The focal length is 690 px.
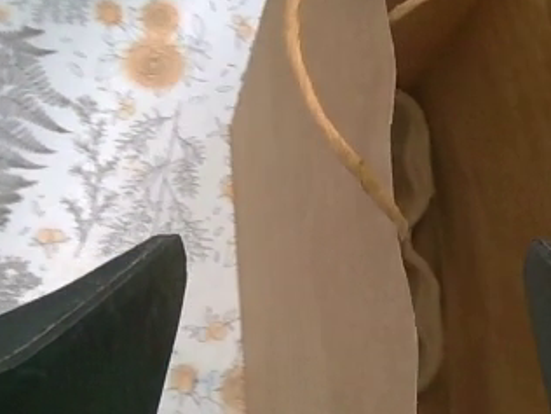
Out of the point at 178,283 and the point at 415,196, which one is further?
the point at 415,196

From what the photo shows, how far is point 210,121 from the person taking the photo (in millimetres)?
535

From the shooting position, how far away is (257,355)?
430mm

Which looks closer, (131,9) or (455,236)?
(455,236)

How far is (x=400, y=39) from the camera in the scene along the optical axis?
410mm

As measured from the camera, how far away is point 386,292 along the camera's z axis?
0.210m

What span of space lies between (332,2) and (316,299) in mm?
119

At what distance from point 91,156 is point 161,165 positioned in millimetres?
49

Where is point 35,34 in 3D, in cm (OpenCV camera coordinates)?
(-18.0, -13.1, 53.6)

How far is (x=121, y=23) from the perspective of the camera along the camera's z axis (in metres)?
0.548

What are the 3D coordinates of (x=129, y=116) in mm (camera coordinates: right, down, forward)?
(-108, -69, 528)

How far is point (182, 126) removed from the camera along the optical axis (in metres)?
0.531

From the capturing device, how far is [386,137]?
0.692ft

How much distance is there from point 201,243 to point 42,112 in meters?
0.151

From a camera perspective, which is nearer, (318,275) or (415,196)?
(318,275)

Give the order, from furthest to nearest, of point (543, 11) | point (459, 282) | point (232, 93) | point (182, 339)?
point (232, 93)
point (182, 339)
point (459, 282)
point (543, 11)

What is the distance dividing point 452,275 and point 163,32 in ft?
0.963

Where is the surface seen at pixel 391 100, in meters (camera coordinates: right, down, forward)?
(0.036, -0.033, 0.210)

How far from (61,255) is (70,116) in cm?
10.4

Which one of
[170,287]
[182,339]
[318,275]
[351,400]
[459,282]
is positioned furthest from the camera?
[182,339]

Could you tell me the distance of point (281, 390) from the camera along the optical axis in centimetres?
36.0

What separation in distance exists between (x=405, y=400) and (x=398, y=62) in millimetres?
293

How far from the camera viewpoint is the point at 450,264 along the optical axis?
0.466 metres
